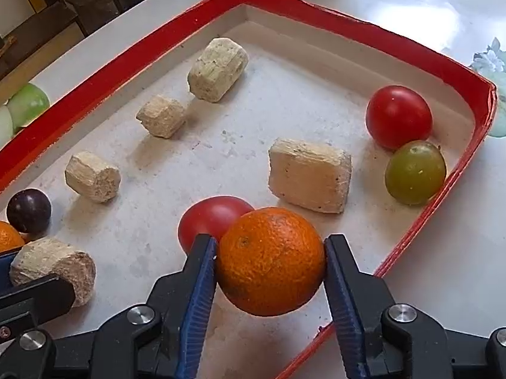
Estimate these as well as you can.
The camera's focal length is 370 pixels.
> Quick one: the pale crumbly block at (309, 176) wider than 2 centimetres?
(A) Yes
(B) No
A
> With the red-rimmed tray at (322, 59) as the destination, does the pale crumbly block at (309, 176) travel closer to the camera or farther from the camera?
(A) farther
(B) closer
A
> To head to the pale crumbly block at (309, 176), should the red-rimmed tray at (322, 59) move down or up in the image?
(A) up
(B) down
B
